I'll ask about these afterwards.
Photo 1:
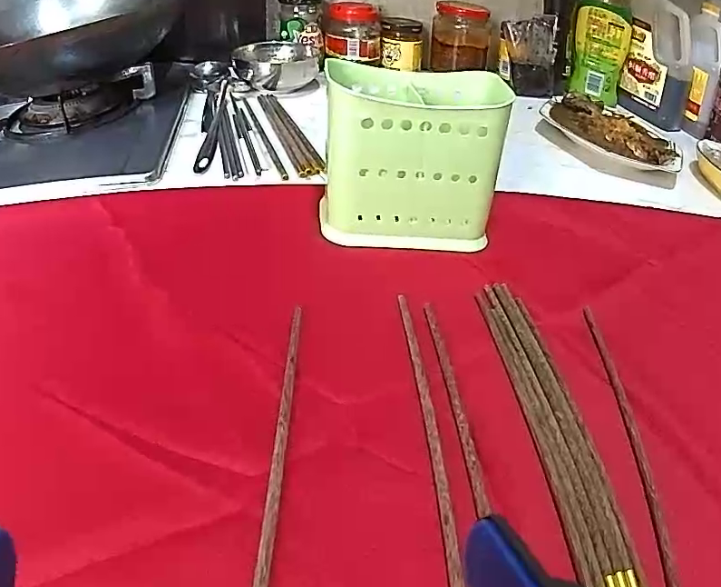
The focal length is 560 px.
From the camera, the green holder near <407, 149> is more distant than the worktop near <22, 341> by 6.8 cm.
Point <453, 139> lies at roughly 40.6 cm from the camera.
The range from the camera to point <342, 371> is 35.0 cm.
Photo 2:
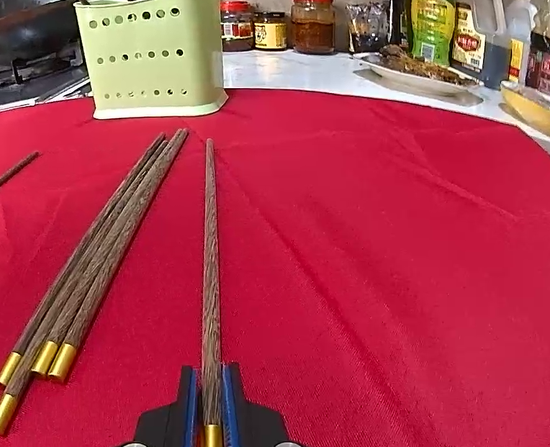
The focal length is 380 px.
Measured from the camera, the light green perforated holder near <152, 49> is 33.2 cm away.
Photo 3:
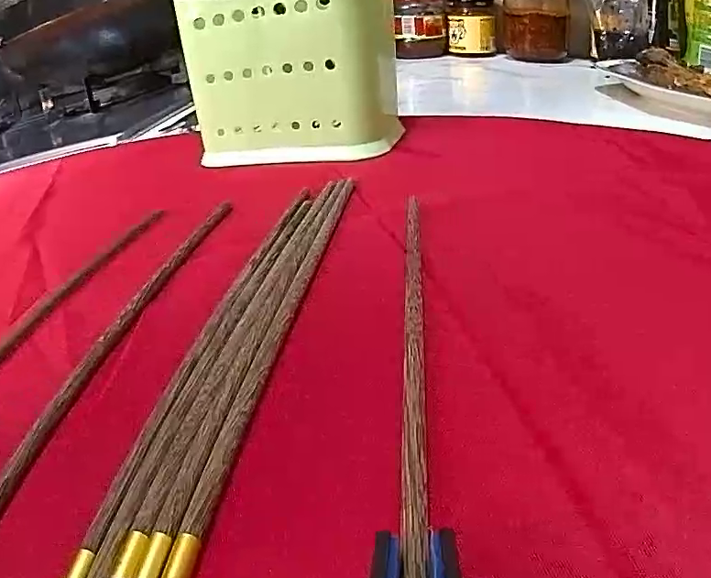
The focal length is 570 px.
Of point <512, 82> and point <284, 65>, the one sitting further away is point <512, 82>.
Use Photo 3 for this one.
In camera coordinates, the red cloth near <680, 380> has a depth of 16.4 cm.
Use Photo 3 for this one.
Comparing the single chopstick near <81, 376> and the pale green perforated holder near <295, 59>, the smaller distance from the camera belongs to the single chopstick.
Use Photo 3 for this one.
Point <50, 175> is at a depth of 48.5 cm.
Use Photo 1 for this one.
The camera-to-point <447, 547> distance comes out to 26.0 cm.
